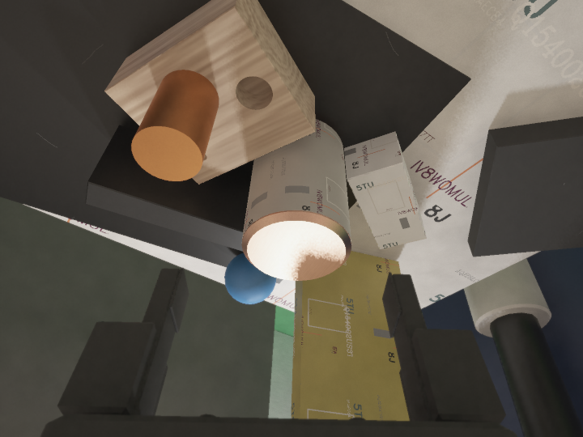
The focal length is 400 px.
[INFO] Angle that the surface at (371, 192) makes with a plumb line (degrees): 90°
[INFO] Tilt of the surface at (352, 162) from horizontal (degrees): 90°
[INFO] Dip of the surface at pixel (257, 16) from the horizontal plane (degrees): 90°
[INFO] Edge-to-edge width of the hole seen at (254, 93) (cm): 2.3 centimeters
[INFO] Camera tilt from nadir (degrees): 48°
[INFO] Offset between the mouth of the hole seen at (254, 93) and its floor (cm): 1.9 centimeters
